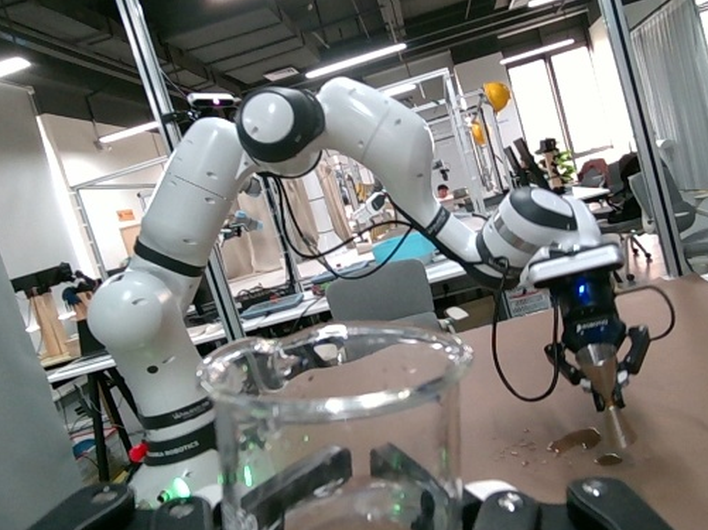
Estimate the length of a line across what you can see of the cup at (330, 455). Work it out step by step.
Actual span ~ 4.4 cm
Opposite edges: (221, 455), (458, 455)
Span in pixels = 458 - 221 = 237 px
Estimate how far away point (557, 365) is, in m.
0.750
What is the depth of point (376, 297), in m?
2.386
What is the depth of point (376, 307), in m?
2.369
